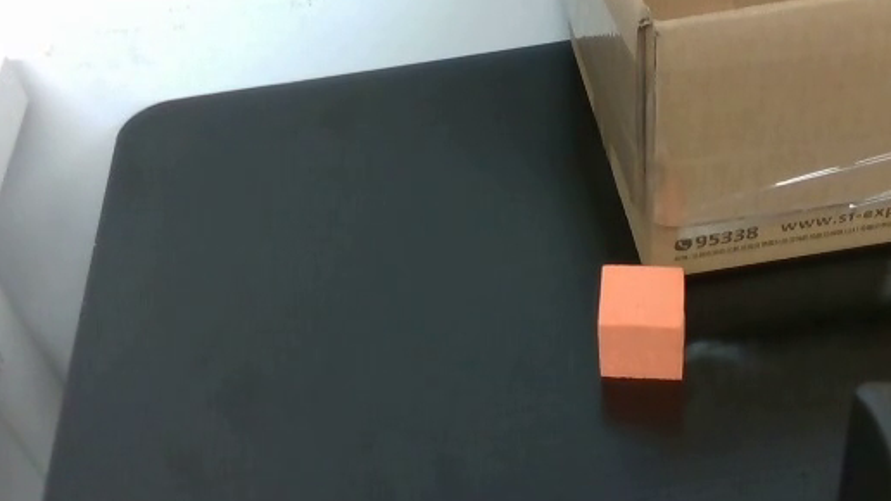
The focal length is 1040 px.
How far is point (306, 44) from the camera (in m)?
0.656
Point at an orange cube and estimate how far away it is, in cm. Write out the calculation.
Pixel: (643, 320)
Endpoints: (641, 266), (641, 377)
Span in pixels = 377 - 266 = 111 px
Actual span ≈ 4.9 cm
Distance from the camera = focal length × actual span / span in pixels = 1040 × 4.9 / 111 = 45.9 cm
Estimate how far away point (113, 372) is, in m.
0.502
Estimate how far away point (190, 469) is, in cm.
45.7
